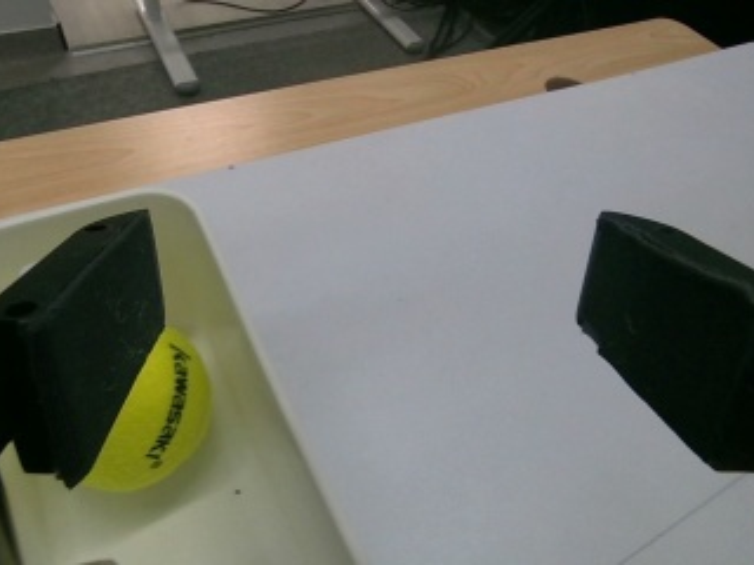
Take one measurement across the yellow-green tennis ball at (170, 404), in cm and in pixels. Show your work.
True span ≈ 5.7 cm
Endpoints: (127, 490), (197, 354)
Span in the image = √((197 − 127)² + (490 − 354)²) = 153 px
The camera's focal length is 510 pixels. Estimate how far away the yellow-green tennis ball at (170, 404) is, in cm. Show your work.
Depth = focal length × true span / span in the image = 510 × 5.7 / 153 = 19.0 cm
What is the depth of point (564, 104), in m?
0.443
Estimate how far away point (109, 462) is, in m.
0.182
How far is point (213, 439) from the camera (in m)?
0.235
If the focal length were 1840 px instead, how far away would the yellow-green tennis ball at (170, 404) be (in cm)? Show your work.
Depth = focal length × true span / span in the image = 1840 × 5.7 / 153 = 68.5 cm
